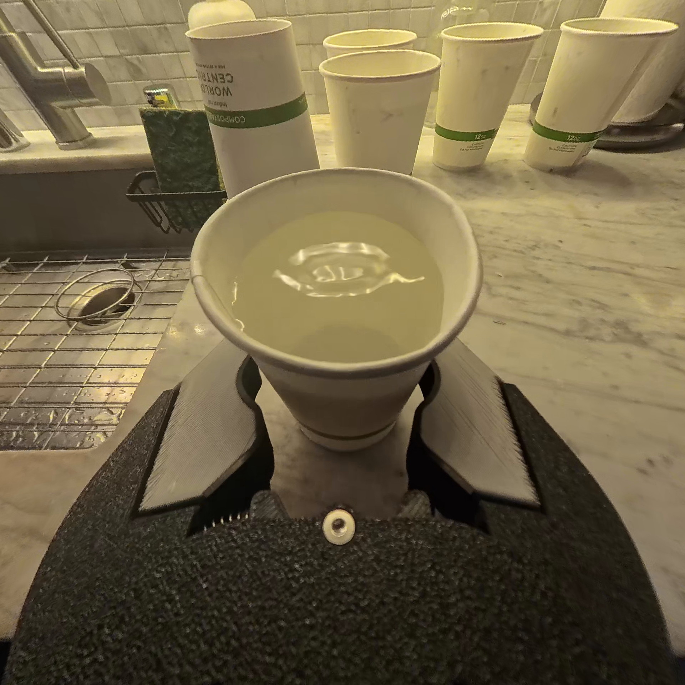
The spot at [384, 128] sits 21.3 centimetres from the camera.
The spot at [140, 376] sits 39.6 centimetres from the camera.
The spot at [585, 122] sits 28.7 centimetres from the camera.
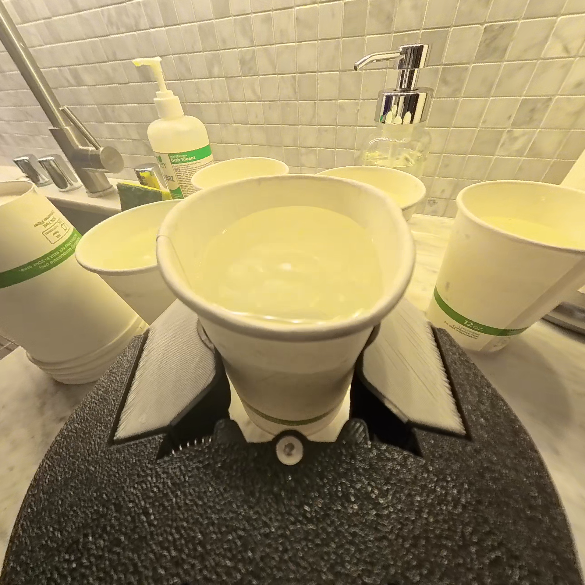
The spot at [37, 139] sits 60.4 centimetres from the camera.
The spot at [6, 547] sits 13.3 centimetres from the camera.
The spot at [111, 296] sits 19.2 centimetres from the camera.
